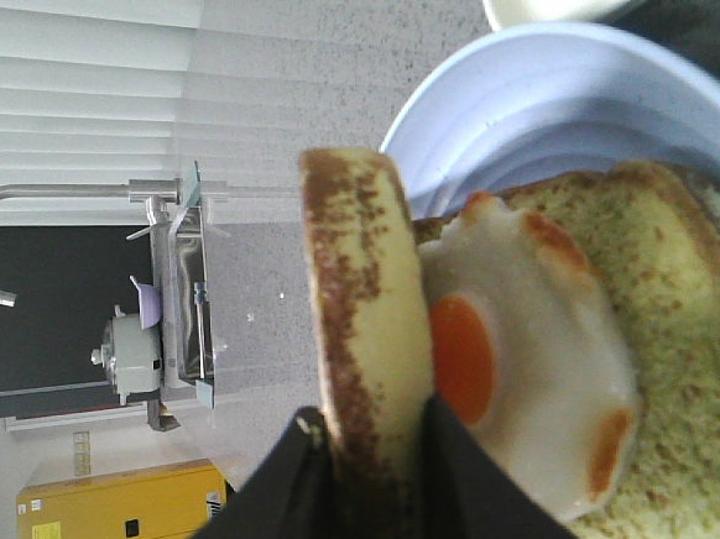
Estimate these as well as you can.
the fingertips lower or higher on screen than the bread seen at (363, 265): lower
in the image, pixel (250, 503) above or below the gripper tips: below
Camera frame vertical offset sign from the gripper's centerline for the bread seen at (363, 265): up
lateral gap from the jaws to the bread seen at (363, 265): 0.3 cm left
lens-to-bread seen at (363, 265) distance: 10.0 cm
